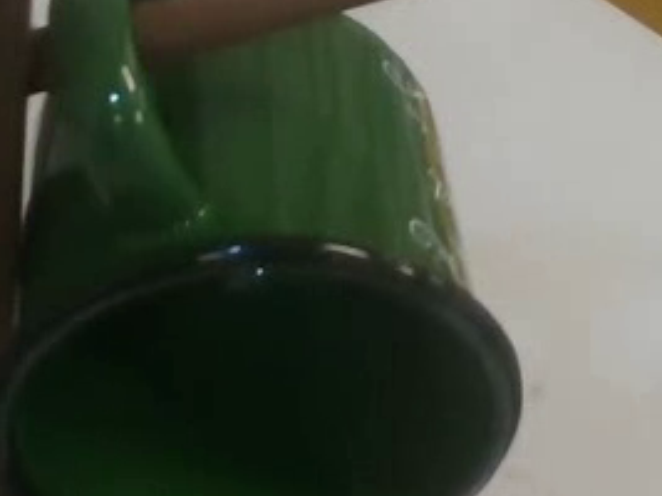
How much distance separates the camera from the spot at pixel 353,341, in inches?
Approximately 11.6 inches
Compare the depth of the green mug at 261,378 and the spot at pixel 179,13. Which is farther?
The green mug at 261,378
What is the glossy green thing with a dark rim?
A mug
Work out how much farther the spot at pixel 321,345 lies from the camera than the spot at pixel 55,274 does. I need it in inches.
Approximately 2.4 inches
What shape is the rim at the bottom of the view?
The rim is round, looking like an oval from this angle.
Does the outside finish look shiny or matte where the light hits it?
Shiny, with bright glints
